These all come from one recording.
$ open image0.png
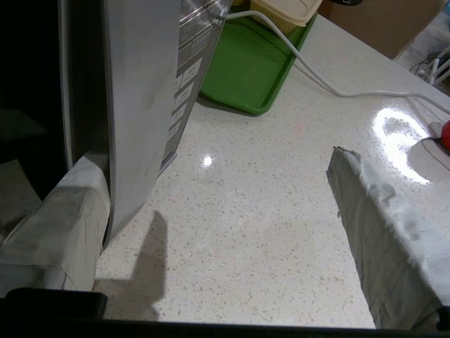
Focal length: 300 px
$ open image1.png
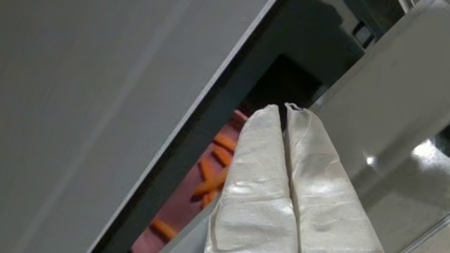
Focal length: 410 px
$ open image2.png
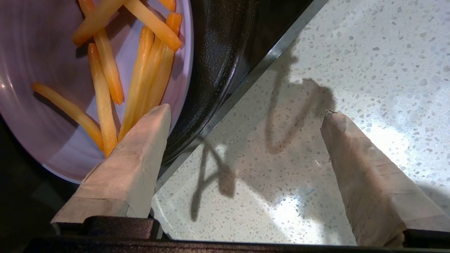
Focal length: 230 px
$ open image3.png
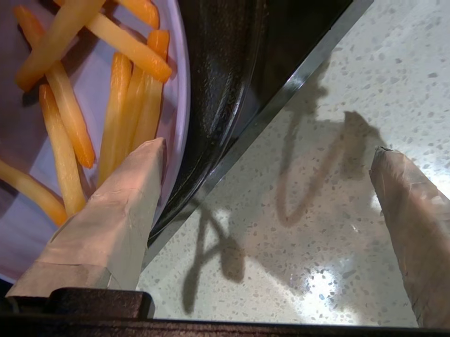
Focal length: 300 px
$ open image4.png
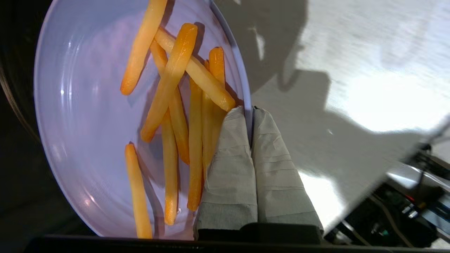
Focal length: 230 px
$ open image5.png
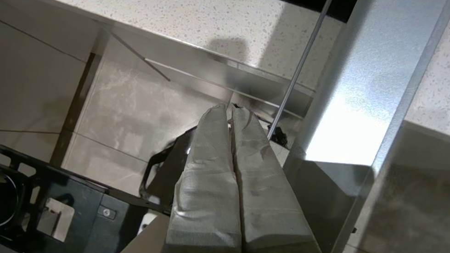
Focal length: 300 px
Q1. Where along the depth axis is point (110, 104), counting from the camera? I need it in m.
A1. The depth is 1.233 meters.

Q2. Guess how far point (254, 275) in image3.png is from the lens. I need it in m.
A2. 0.202 meters or so.

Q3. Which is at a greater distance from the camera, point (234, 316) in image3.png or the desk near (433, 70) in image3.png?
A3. It would be point (234, 316) in image3.png.

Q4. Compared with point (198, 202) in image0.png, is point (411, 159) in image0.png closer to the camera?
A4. No.

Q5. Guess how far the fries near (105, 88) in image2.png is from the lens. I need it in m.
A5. It's 0.180 meters away.

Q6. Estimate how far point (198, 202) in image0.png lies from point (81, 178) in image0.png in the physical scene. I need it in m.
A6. ~0.203 meters

